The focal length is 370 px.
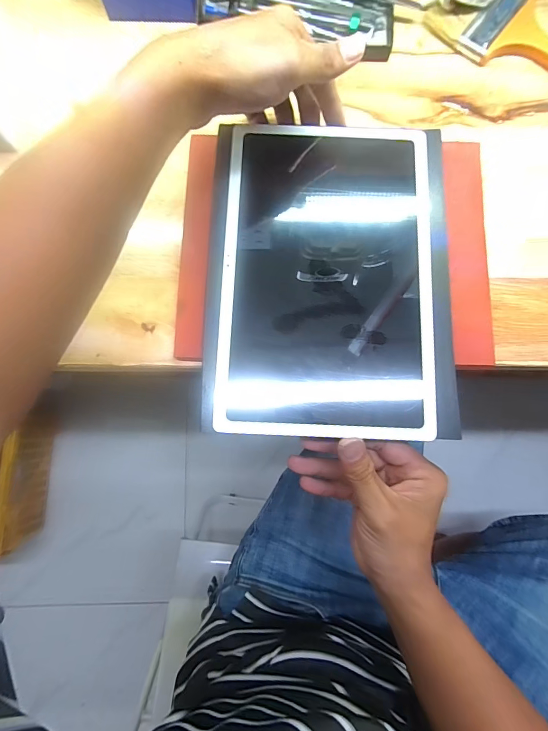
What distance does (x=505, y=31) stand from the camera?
322 millimetres

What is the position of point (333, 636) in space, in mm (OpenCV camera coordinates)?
(58, 264, 357)

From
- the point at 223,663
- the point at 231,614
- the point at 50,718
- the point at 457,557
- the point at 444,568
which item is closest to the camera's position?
the point at 223,663

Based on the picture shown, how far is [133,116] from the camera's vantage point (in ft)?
0.63

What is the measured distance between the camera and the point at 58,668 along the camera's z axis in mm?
859

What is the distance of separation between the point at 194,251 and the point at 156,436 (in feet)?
2.51

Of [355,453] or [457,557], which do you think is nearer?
[355,453]

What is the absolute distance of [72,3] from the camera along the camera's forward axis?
338 mm

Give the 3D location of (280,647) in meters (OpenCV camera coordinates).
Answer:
(0.007, 0.268, 0.347)

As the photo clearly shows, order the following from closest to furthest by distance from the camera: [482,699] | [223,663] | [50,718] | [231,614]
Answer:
[482,699] → [223,663] → [231,614] → [50,718]

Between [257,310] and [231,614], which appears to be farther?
[231,614]

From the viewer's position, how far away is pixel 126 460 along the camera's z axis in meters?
0.95

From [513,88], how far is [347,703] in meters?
0.54

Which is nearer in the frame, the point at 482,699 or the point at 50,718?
the point at 482,699

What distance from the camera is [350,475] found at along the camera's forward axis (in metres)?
0.26

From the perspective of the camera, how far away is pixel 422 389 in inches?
10.21

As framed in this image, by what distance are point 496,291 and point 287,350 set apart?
185 millimetres

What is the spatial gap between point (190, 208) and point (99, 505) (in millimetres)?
876

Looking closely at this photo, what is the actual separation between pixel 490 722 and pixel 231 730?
0.17 metres

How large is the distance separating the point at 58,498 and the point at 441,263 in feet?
3.29

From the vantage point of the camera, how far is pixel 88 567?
90.8cm

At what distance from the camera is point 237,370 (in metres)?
0.26

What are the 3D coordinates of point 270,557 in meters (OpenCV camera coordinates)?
(-0.004, 0.226, 0.432)
